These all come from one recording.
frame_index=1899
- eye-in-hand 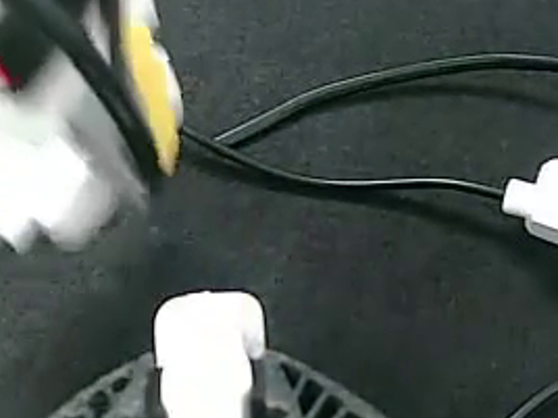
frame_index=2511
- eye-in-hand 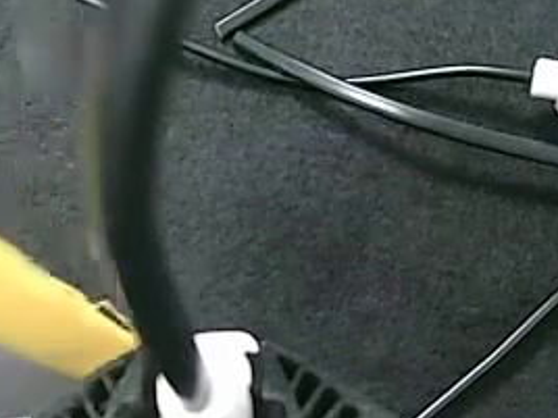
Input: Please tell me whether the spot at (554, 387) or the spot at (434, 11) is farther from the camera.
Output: the spot at (434, 11)
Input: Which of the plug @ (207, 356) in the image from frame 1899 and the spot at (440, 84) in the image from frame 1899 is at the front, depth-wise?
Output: the plug @ (207, 356) in the image from frame 1899
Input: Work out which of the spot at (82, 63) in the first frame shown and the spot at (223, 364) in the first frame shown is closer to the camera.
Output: the spot at (223, 364) in the first frame shown
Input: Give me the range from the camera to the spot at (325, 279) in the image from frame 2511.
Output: ~0.239 m
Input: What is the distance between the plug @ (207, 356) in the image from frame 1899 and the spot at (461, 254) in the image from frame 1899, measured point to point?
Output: ~0.156 m
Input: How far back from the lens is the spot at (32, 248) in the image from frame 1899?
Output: ~0.275 m
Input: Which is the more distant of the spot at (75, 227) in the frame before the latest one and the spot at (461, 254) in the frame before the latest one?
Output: the spot at (461, 254) in the frame before the latest one
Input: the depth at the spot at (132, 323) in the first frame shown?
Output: ~0.262 m
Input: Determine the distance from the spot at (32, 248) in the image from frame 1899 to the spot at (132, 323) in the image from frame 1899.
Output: ~0.039 m
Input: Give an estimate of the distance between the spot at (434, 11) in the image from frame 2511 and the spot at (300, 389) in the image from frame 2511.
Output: ~0.166 m
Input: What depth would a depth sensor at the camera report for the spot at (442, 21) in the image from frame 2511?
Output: ~0.266 m
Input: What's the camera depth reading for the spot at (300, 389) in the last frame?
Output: ~0.128 m
